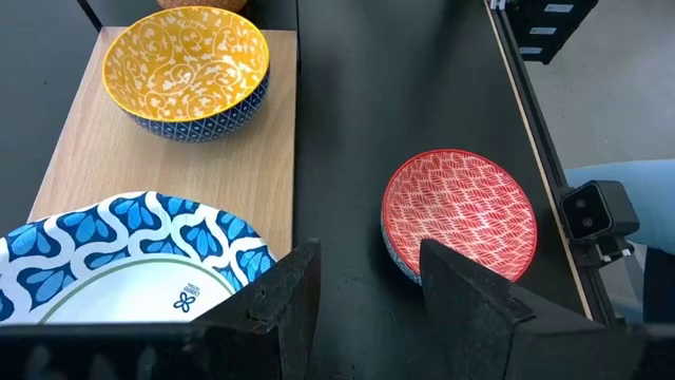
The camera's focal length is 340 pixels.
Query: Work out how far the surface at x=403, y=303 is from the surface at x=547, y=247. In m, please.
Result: ~0.150 m
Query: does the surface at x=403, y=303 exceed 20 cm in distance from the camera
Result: Yes
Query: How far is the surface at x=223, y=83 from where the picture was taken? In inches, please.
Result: ~11.9 in
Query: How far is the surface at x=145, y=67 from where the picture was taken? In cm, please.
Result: ~27.7 cm
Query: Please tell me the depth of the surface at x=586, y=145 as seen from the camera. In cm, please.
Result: ~142.2 cm
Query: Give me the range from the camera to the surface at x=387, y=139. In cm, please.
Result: ~35.2 cm
